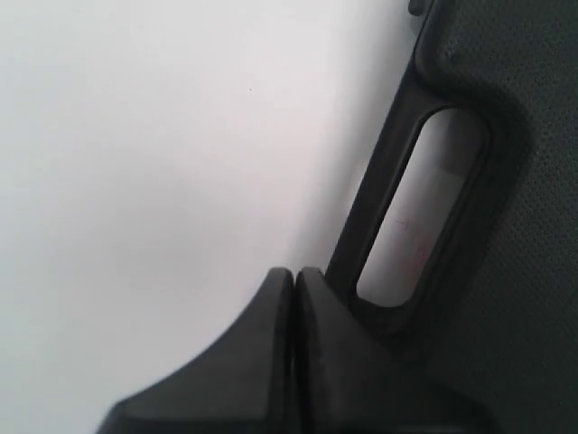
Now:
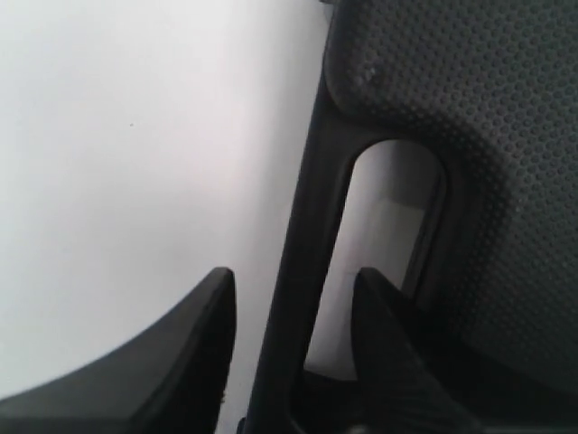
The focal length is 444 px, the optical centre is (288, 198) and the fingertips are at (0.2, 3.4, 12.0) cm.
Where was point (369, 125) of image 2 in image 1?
[442, 92]
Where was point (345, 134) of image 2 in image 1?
[421, 99]
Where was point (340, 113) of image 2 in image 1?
[423, 80]
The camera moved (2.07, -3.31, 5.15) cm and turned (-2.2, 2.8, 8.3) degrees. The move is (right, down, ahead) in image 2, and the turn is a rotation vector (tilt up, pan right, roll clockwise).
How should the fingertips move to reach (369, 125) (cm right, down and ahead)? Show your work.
In image 1: (442, 92)
Lens distortion: small
Corrected for the turn = (442, 92) rotated by (2.2, -2.8, -8.3) degrees = (402, 56)
Shift in y = 56 - 125 = -69 px
Pixels from centre = 56 - 198 = -142 px
Depth = (focal length * move down - pixels from centre * move ahead) / shift = (444 * (-3.31) - (-142) * 5.15) / (-69) = (-1469.64 - (-731.3)) / (-69) = -738.34 / (-69) = 10.7 cm
Right of the camera = (x - centre x) * depth / focal length = (369 - 288) * 10.7 / 444 = 2.0 cm
Down from the camera = (y - centre y) * depth / focal length = (125 - 198) * 10.7 / 444 = -1.8 cm
From the fingertips = (right, down, depth) - fingertips = (2.0, -1.8, 10.7) - (0.2, 3.4, 12.0) = (1.8, -5.2, -1.3) cm
Would the fingertips close on that exact spot? no
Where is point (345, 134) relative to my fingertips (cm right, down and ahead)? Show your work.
In image 1: (421, 99)
Lens distortion: small
Corrected for the turn = (421, 99) rotated by (2.2, -2.8, -8.3) degrees = (382, 66)
Shift in y = 66 - 134 = -68 px
Pixels from centre = 66 - 198 = -132 px
Depth = (focal length * move down - pixels from centre * move ahead) / shift = (444 * (-3.31) - (-132) * 5.15) / (-68) = (-1469.64 - (-679.8)) / (-68) = -789.84 / (-68) = 11.6 cm
Right of the camera = (x - centre x) * depth / focal length = (345 - 288) * 11.6 / 444 = 1.5 cm
Down from the camera = (y - centre y) * depth / focal length = (134 - 198) * 11.6 / 444 = -1.7 cm
From the fingertips = (right, down, depth) - fingertips = (1.5, -1.7, 11.6) - (0.2, 3.4, 12.0) = (1.3, -5.1, -0.4) cm
Would the fingertips close on that exact spot? no
